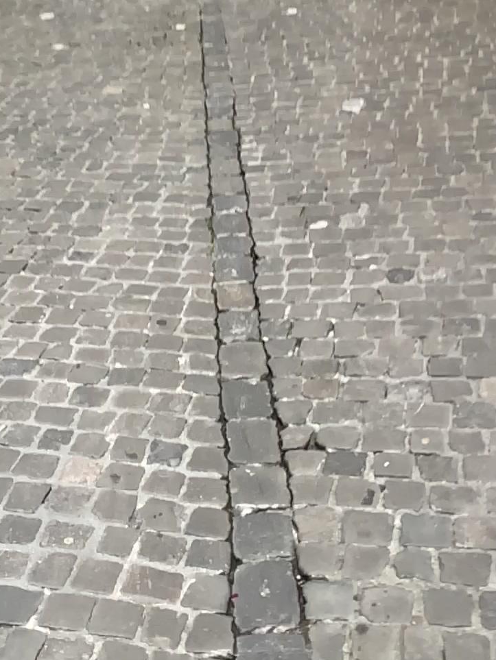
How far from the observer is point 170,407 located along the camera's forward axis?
271cm

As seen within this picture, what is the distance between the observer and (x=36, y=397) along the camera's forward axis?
108 inches

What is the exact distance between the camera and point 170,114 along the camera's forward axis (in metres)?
4.71

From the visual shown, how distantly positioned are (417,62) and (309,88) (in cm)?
54

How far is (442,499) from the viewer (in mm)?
2326

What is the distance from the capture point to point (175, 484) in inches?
96.2

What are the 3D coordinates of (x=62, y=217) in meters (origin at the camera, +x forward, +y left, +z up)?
(3.78, 0.65, 0.40)

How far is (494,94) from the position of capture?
14.8 feet

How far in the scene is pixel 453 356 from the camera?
281cm

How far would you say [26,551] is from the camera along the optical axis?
2.26m

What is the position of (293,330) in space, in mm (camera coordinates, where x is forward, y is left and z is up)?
(3004, -124, 0)

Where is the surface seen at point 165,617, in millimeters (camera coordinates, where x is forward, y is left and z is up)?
(2093, 157, -543)

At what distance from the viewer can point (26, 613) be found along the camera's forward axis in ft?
6.91
